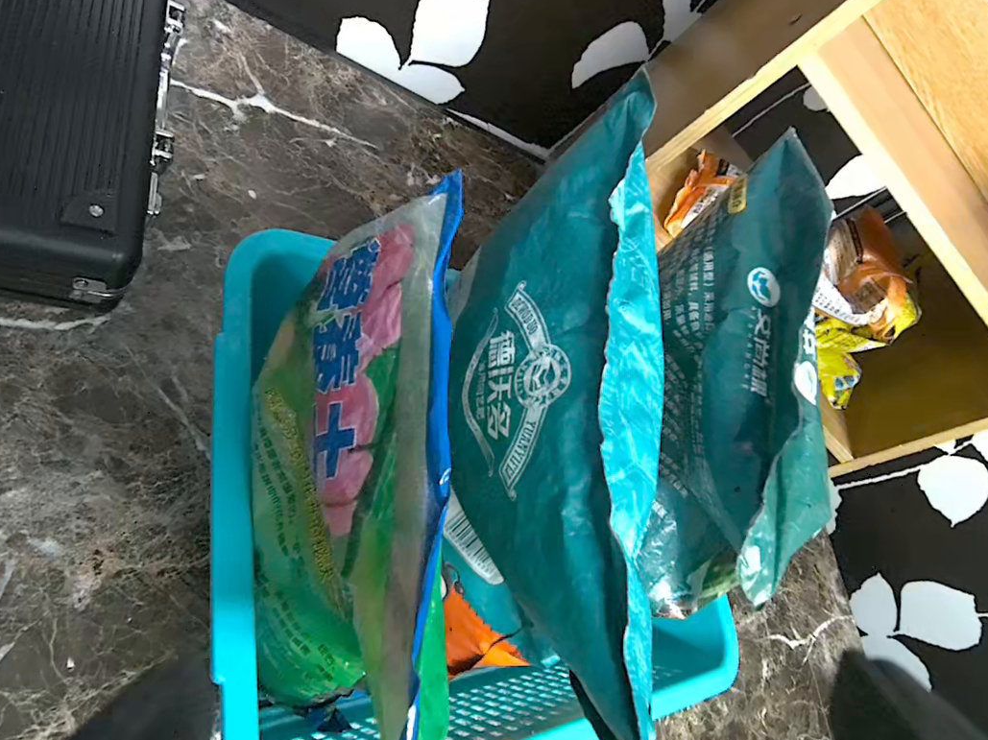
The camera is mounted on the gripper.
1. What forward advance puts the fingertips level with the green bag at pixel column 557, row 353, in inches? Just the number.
4.0
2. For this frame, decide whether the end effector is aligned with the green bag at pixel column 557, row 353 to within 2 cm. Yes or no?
Yes
